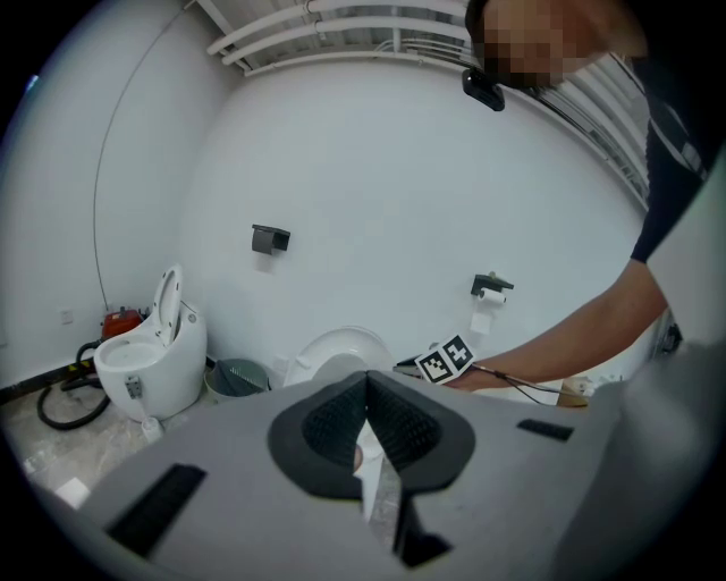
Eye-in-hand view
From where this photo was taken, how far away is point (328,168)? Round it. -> 77 cm
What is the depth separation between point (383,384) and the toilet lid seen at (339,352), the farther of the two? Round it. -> 42 cm
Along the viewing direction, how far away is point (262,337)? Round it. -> 90 cm
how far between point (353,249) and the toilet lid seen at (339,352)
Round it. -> 48 cm
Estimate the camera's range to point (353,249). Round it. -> 79 cm
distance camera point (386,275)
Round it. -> 79 cm
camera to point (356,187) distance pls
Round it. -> 76 cm
